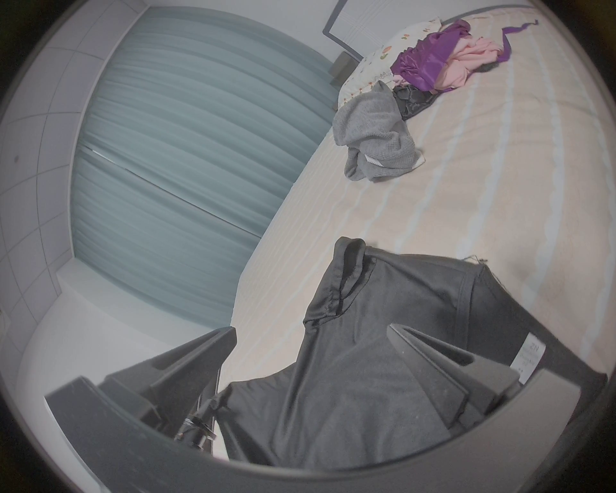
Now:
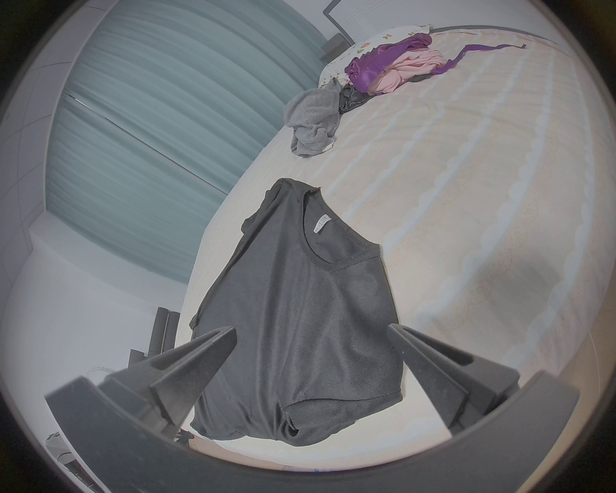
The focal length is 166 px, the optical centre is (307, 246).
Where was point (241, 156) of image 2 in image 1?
[271, 196]
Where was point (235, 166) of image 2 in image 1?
[265, 208]
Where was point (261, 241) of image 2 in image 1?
[348, 320]
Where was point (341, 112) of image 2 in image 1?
[404, 118]
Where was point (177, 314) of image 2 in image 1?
hidden
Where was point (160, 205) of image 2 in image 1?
[192, 254]
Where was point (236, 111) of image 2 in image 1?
[258, 150]
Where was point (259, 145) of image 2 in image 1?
[288, 182]
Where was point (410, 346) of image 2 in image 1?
on the gripper
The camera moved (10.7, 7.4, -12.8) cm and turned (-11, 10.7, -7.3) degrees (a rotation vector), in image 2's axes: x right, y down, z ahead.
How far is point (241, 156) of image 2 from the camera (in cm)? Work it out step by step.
In image 1: (271, 196)
Lens distortion: too large to triangulate
Depth by eye ≈ 133.8 cm
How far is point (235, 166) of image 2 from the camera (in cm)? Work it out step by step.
In image 1: (265, 208)
Lens distortion: too large to triangulate
Depth by eye ≈ 137.8 cm
